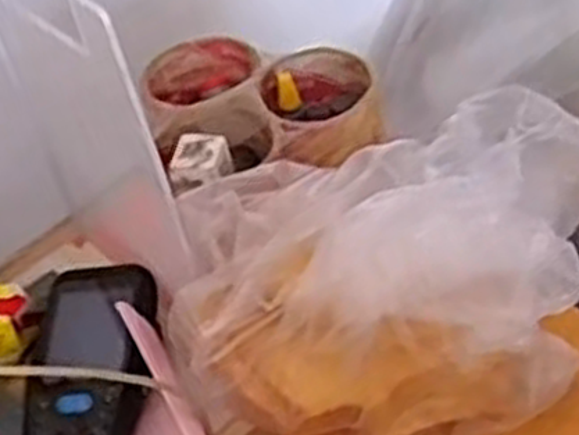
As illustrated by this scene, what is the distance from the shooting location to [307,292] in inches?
21.56

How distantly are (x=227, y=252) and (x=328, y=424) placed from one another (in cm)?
10.6

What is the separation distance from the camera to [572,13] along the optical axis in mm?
1086

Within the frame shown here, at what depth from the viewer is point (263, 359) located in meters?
0.56

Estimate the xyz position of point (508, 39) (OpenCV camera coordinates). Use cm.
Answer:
(23.2, -18.8, 112.5)

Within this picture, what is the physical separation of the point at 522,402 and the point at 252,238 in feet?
0.56

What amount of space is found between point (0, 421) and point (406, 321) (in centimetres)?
24.3

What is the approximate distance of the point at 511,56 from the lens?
112.4 centimetres

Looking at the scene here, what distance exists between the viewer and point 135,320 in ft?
1.97

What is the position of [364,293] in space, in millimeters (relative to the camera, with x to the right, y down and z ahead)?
(37, 38, 530)

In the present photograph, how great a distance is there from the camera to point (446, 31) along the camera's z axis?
1169 mm

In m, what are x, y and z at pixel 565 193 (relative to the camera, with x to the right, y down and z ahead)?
(0.146, -0.013, 0.557)

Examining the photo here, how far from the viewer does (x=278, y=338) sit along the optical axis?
0.56 m

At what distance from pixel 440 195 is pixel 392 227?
0.106 ft

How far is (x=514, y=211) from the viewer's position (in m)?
0.54

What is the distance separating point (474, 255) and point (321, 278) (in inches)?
3.10

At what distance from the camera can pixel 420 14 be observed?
1185 mm
